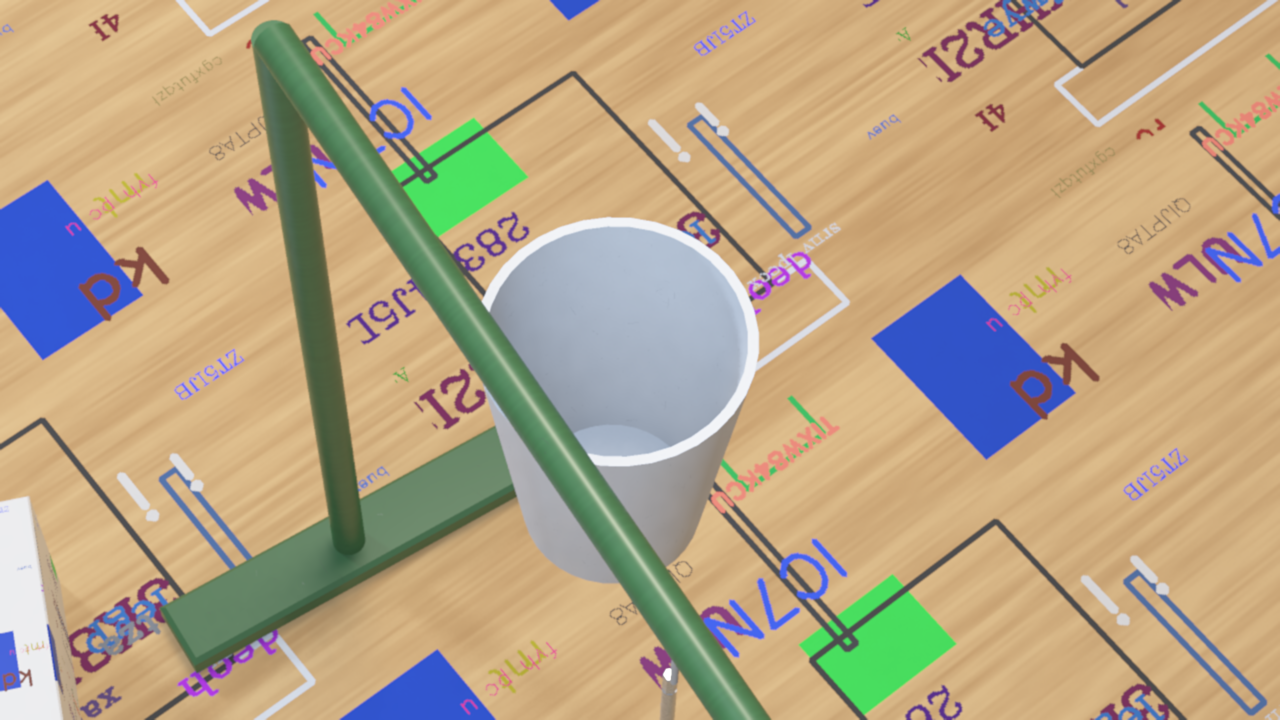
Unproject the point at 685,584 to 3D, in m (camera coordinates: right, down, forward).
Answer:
(0.019, 0.093, 1.243)

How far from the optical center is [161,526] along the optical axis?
4.102ft

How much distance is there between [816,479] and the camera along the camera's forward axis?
126.7cm

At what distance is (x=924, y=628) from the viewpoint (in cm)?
123.5

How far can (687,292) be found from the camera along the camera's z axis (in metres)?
0.916

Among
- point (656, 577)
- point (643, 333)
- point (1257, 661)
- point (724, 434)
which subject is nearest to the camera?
point (656, 577)

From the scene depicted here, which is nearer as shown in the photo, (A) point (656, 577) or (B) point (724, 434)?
(A) point (656, 577)

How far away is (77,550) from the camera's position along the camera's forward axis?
1.244 meters

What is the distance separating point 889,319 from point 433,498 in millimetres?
216

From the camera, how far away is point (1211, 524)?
4.136 feet

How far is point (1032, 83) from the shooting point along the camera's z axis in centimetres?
136.5

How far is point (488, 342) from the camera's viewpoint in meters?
0.862

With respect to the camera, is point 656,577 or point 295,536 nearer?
point 656,577

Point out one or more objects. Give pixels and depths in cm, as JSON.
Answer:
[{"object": "cup", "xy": [626, 374], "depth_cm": 96.4}]

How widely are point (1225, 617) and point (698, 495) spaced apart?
39.6 centimetres

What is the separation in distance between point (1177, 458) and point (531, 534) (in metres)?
0.406

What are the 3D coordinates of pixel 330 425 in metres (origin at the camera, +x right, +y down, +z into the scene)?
(-0.116, 0.025, 1.131)

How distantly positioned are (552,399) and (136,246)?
405 mm
